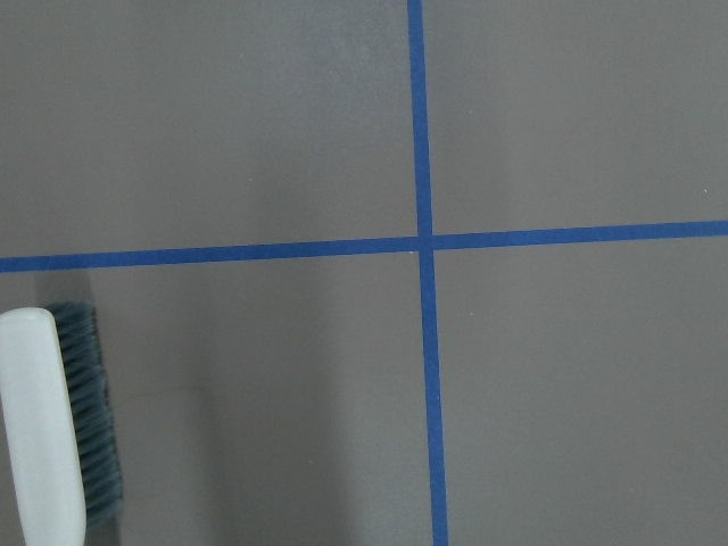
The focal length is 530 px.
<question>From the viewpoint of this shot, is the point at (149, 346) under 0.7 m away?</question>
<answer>Yes.</answer>
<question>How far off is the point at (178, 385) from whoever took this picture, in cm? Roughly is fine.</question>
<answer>35 cm from the camera.</answer>
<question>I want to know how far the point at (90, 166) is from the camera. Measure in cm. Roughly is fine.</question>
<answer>Its depth is about 35 cm.</answer>
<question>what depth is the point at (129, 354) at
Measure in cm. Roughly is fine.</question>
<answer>35 cm from the camera.</answer>
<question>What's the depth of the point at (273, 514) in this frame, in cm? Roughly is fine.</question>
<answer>Estimated at 35 cm.</answer>
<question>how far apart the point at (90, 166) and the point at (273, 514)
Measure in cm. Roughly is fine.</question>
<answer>About 26 cm.</answer>
